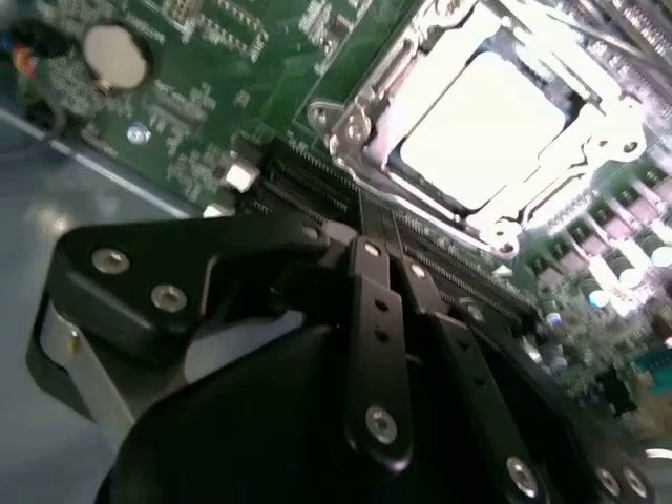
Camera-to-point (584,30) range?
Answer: Its depth is about 4.9 inches.
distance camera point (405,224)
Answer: Roughly 6.7 inches from the viewpoint.
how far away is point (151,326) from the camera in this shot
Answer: Close to 2.7 inches.
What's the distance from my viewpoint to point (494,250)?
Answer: The camera is 6.9 inches from point (494,250).
